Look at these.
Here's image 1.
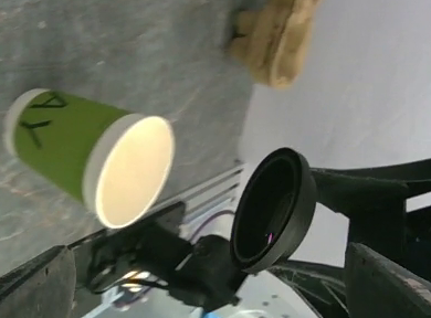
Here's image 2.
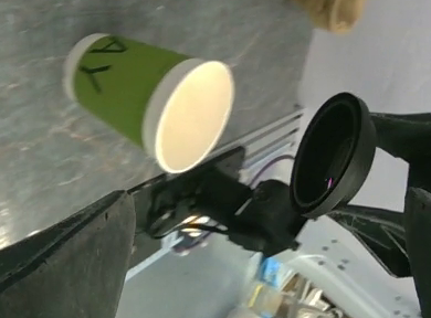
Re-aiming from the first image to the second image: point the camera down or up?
down
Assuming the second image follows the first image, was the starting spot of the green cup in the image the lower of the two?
yes
